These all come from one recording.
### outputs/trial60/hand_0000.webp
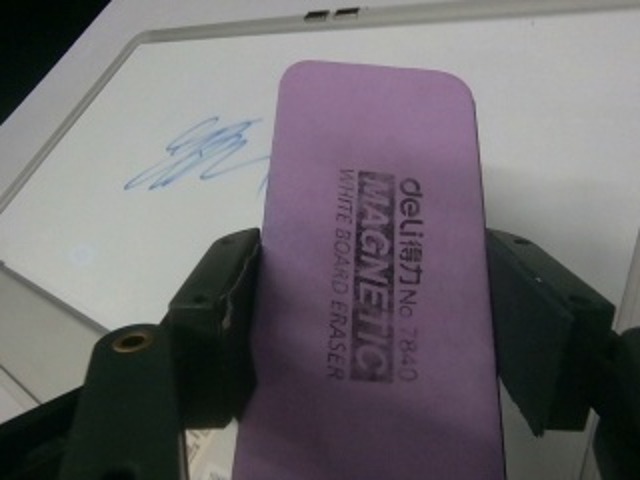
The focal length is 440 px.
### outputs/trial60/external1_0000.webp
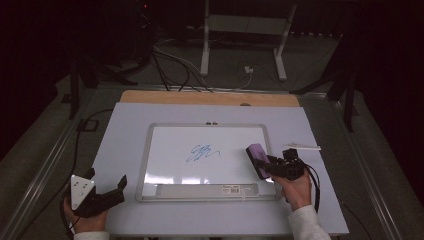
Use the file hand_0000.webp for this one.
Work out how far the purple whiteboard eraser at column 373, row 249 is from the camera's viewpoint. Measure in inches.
3.6
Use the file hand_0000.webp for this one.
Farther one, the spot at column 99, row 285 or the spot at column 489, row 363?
spot at column 99, row 285
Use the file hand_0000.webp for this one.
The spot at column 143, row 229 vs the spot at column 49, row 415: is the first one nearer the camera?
no
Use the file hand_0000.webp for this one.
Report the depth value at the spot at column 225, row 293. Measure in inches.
2.9
